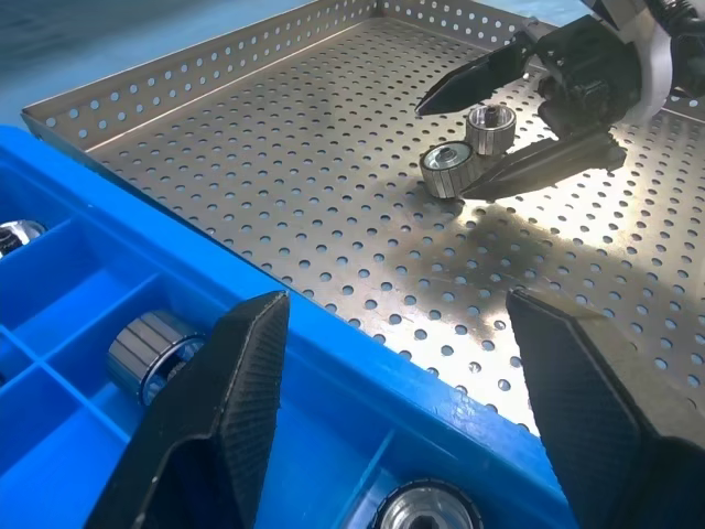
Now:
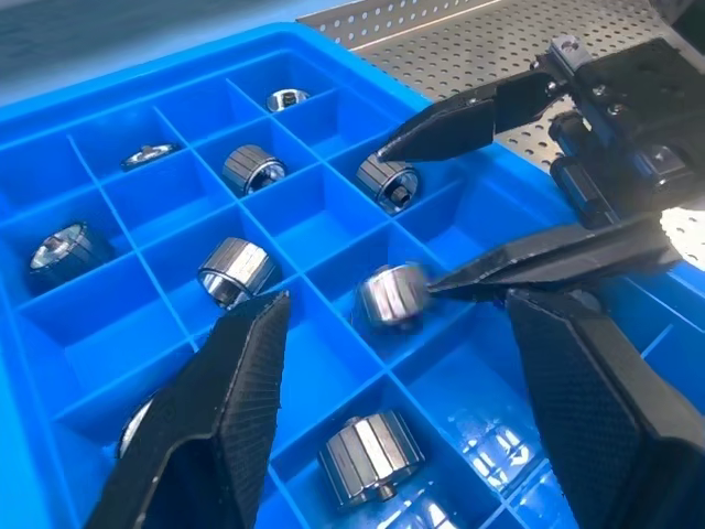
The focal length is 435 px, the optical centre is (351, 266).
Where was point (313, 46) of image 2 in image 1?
[25, 161]
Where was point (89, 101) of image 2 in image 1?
out of view
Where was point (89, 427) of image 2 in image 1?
out of view
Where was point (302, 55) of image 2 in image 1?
[16, 171]
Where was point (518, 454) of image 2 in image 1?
out of view
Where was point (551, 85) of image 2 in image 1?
moved
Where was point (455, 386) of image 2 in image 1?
out of view
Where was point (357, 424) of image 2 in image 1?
out of view
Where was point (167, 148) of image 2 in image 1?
out of view
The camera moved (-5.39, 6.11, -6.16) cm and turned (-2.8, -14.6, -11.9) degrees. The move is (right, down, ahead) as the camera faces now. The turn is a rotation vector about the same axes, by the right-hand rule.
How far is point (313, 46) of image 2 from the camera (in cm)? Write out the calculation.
Match in image 1: (25, 161)
Lens distortion: small
Corrected for the turn = (25, 161) rotated by (2.8, 14.6, 11.9) degrees = (195, 107)
Disparity in x = 195 − 313 = -118 px
Pixels from centre = 195 − 351 = -156 px
Depth = (focal length × move right − pixels from centre × move ahead) / disparity = (435 × (-5.39) − (-156) × (-6.16)) / (-118) = (-2344.65 − 960.96) / (-118) = -3305.61 / (-118) = 28.0 cm
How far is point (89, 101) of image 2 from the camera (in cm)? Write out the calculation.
Match in image 1: out of view, so can't triangulate
Estimated depth ≈ 23.5 cm
